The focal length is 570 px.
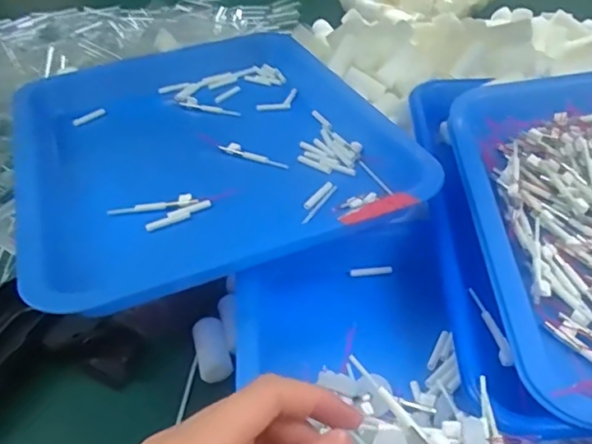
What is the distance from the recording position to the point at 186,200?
16.02 inches

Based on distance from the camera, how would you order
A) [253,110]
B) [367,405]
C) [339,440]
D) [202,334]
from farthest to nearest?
[253,110] → [202,334] → [367,405] → [339,440]

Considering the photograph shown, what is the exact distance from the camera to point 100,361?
0.389 meters

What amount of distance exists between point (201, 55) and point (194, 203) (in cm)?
23.3

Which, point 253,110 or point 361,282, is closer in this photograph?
point 361,282

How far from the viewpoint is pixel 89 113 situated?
1.780 ft

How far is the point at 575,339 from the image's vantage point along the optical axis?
30.2 cm

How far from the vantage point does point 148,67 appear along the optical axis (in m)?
0.571

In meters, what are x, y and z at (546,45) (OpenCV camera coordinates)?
(0.254, -0.179, 0.562)

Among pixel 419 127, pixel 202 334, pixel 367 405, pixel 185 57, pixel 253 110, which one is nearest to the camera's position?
pixel 367 405

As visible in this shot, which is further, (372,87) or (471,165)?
(372,87)

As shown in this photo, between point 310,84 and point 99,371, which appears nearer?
point 99,371

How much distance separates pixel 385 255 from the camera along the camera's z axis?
40.0 centimetres

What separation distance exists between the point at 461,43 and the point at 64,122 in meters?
0.372

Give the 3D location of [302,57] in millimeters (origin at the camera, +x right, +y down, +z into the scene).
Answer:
(6, -156, 538)

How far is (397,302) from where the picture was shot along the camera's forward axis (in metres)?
0.401

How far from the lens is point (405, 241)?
0.401m

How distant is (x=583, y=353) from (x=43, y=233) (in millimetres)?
326

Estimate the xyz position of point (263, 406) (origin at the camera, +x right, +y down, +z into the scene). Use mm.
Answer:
(-12, 67, 208)

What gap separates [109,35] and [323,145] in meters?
0.494

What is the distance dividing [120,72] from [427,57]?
300 mm

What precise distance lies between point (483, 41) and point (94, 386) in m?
0.438

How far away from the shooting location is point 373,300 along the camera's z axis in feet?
1.303
